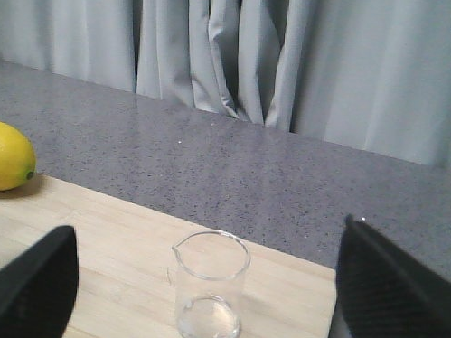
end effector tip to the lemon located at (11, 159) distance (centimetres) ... 34.6
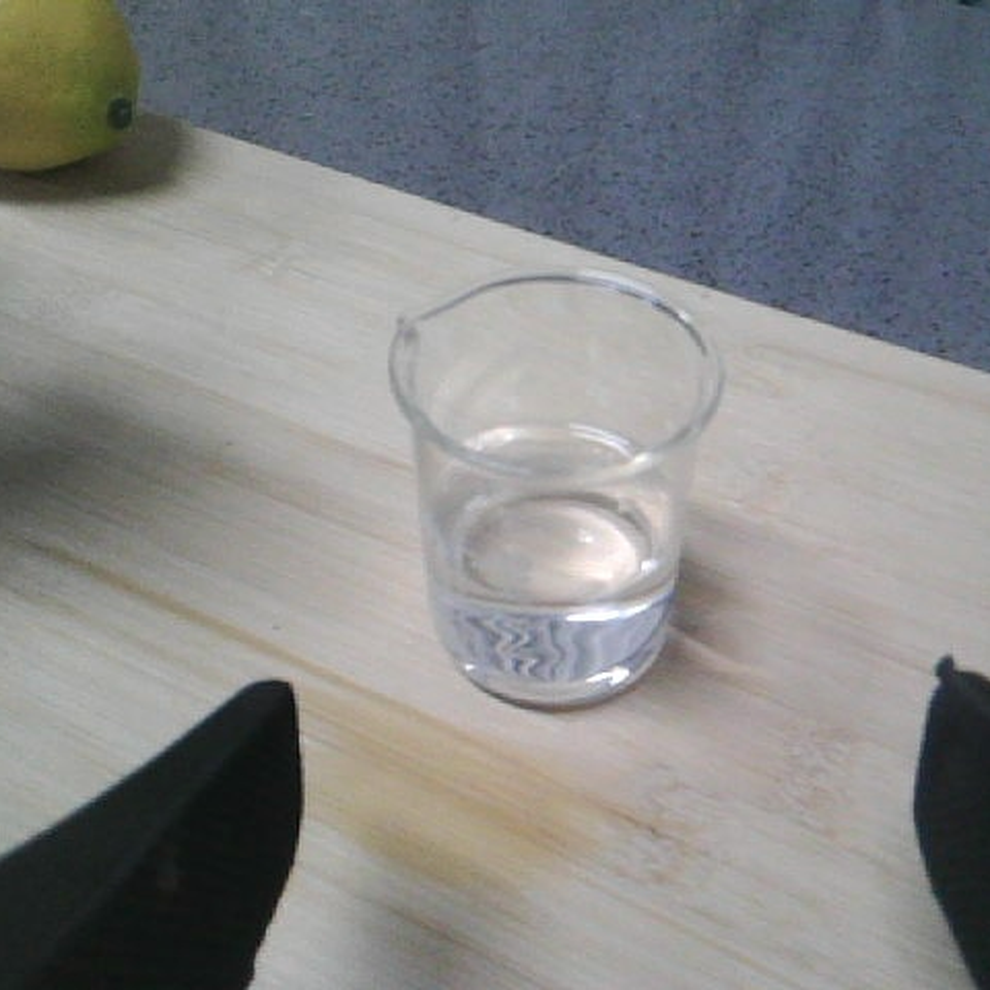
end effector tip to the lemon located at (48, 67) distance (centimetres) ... 24.1
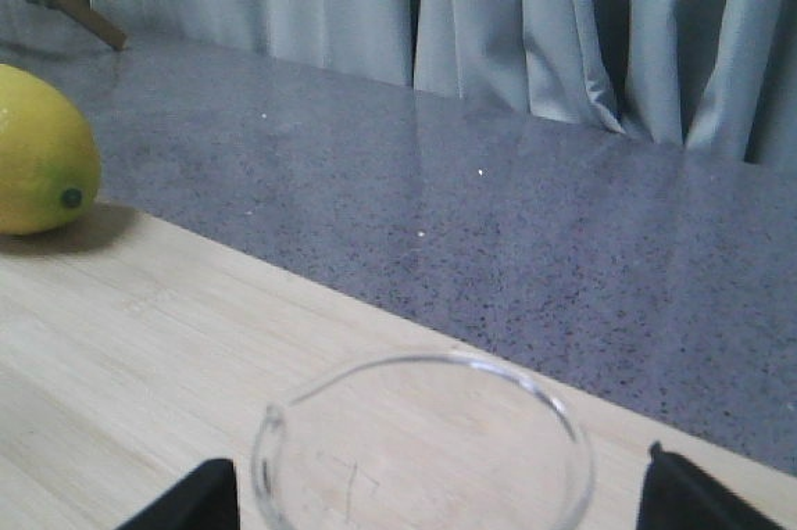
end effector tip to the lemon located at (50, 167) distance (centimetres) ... 22.3
